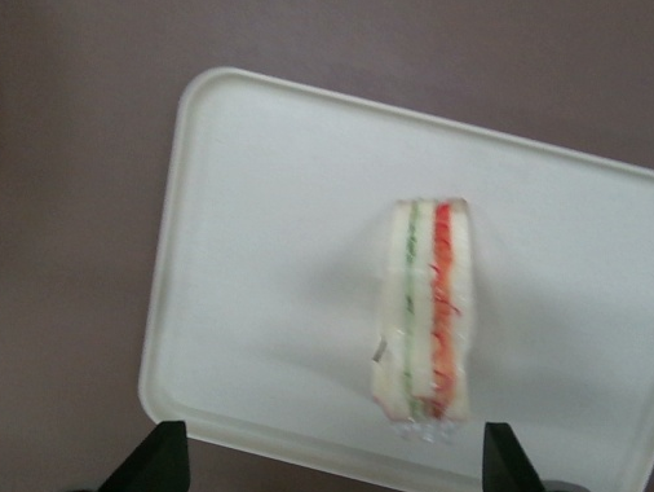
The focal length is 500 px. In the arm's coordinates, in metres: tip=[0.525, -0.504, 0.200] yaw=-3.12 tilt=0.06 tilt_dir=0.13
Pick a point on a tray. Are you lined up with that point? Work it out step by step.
Tray: at (259, 159)
Going straight down, the gripper lands at: (375, 295)
Error right in the picture ≈ -0.078 m
Error up in the picture ≈ 0.095 m
Picture right, in the arm's axes = (cos(yaw), sin(yaw)) = (cos(-3.12), sin(-3.12)) = (-1.000, -0.022)
Picture up, in the arm's axes = (-sin(yaw), cos(yaw)) = (0.022, -1.000)
Move = error right × picture right + error up × picture up = -0.078 × (-1.000, -0.022) + 0.095 × (0.022, -1.000) = (0.080, -0.093) m
New position = tip + move = (0.525, -0.504) + (0.080, -0.093) = (0.605, -0.597) m
Length of the move = √(0.080² + (-0.093)²) = 0.123 m
Lined up (within 0.02 m)? 0.123 ≥ 0.02, so no
